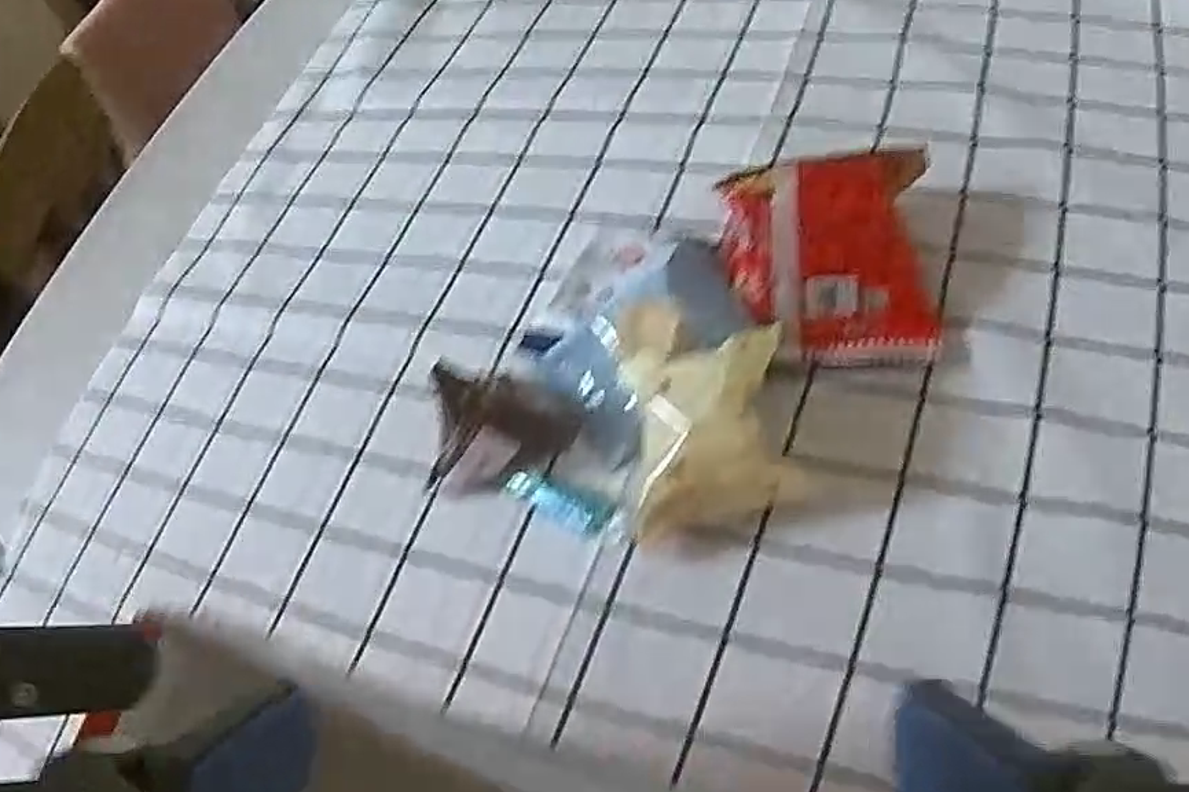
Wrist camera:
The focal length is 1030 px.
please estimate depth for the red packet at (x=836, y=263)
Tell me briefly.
In this image, the depth of the red packet at (x=836, y=263) is roughly 40.7 cm.
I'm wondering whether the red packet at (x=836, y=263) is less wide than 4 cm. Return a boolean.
False
